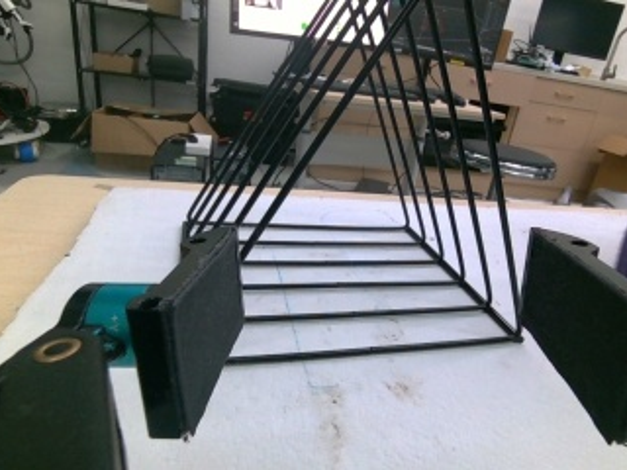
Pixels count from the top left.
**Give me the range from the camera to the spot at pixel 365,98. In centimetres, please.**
148.9

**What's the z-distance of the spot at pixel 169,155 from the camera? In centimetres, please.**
155.6

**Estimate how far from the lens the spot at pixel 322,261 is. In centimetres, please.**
31.0

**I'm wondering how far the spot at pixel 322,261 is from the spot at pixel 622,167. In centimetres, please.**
313.3

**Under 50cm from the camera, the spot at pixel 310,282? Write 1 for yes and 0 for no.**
1

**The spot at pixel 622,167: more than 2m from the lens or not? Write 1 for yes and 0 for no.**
1

